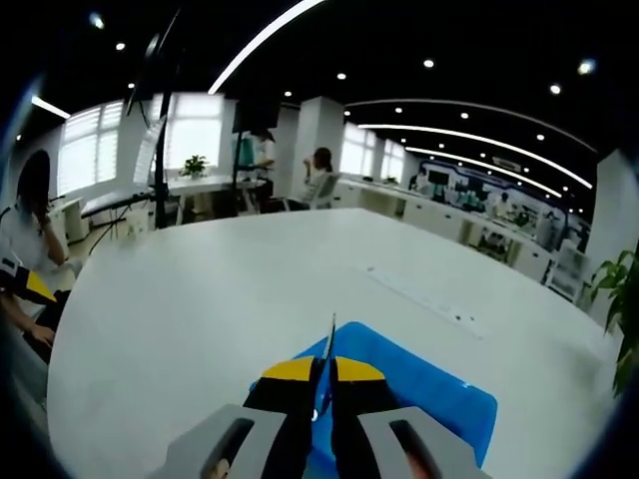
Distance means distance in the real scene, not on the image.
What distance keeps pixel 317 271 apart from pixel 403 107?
481.6cm

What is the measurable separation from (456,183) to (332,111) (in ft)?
11.24

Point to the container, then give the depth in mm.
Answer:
(440, 399), 134 mm

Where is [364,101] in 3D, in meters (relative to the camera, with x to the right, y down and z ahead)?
(0.907, -3.252, 3.500)

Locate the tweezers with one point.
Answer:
(331, 344)

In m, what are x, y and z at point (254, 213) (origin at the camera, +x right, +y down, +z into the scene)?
(-0.757, -0.484, 2.255)

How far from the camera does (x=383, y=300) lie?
0.33 metres

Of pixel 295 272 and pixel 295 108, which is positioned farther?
pixel 295 108

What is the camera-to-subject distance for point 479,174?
13.249 feet

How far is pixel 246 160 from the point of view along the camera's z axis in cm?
156.1

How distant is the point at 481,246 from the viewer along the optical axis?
334.8 cm

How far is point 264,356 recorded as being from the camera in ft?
0.66

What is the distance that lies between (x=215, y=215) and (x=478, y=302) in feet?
8.94

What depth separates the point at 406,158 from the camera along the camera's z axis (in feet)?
17.52

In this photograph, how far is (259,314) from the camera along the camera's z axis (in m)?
0.26

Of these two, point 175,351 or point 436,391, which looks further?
point 175,351

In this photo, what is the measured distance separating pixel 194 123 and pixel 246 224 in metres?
4.36

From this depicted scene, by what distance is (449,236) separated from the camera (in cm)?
214.2

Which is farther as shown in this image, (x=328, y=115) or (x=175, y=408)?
(x=328, y=115)
